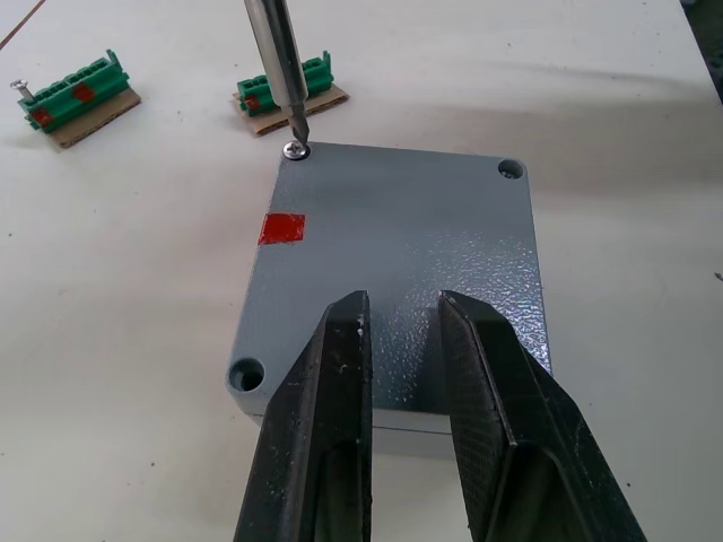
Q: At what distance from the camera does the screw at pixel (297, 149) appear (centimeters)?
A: 12.7 cm.
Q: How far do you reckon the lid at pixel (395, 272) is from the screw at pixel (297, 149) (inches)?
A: 1.9 in.
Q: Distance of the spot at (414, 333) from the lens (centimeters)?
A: 10.0 cm.
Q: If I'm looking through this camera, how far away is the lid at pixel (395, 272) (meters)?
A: 0.109 m.
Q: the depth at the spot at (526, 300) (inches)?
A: 4.1 in.
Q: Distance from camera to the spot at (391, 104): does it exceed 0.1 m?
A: Yep.
